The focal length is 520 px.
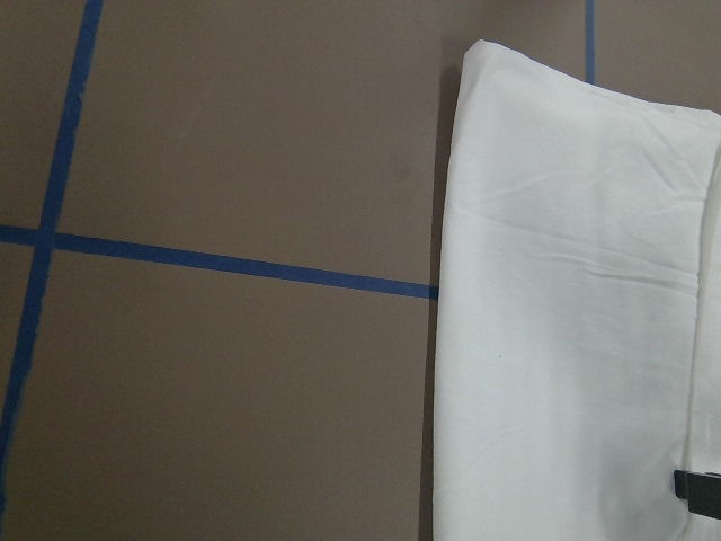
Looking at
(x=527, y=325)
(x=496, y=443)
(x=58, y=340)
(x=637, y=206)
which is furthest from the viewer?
(x=637, y=206)

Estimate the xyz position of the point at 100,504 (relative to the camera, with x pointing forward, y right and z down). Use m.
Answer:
(0.295, -0.147, 0.130)

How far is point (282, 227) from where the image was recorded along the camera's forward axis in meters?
0.353

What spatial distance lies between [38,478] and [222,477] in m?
0.099

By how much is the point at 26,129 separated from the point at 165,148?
3.08 inches

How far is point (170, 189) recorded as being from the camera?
33.3 centimetres

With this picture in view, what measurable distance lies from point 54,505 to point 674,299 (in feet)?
1.592

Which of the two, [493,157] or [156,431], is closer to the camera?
[156,431]

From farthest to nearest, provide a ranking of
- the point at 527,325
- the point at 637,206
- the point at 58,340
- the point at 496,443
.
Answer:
the point at 637,206
the point at 527,325
the point at 496,443
the point at 58,340

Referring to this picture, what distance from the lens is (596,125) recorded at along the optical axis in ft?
1.503

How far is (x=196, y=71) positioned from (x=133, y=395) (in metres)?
0.212

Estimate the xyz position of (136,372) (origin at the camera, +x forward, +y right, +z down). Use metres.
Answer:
(0.311, -0.133, 0.059)

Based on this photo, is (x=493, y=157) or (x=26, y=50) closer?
(x=26, y=50)

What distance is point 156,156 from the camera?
1.093 ft

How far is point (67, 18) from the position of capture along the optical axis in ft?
1.076

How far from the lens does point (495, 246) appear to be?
0.406m

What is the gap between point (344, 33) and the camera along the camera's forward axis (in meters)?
0.391

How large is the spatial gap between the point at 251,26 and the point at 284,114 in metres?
0.067

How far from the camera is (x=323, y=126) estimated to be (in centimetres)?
37.4

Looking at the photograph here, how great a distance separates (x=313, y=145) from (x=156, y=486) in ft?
0.787

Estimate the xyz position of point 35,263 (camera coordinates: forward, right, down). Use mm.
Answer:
(302, -188, -6)

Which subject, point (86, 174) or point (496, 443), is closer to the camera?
point (86, 174)

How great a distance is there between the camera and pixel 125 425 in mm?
305
